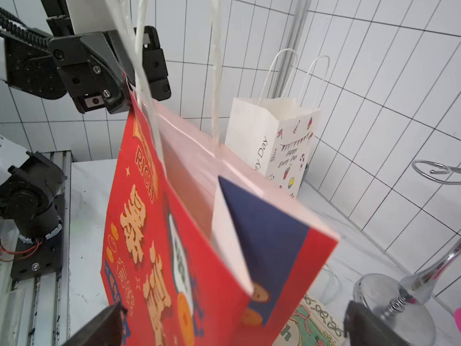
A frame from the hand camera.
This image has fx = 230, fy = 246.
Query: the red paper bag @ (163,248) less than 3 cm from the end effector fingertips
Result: No
